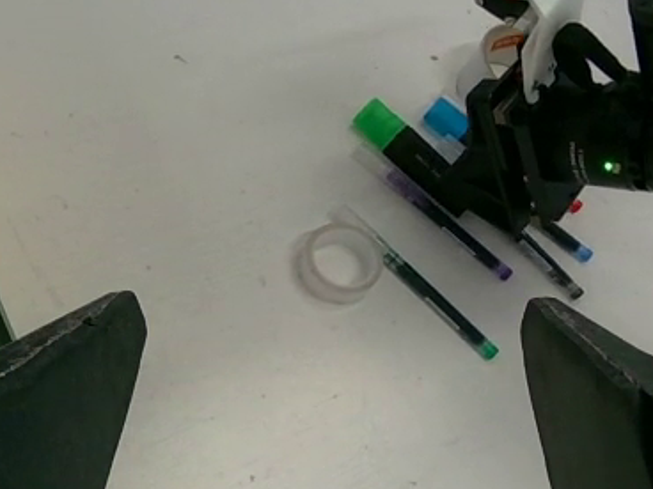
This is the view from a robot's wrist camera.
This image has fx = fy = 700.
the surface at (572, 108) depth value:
371 millimeters
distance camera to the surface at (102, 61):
480 millimeters
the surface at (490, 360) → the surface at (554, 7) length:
226 millimeters
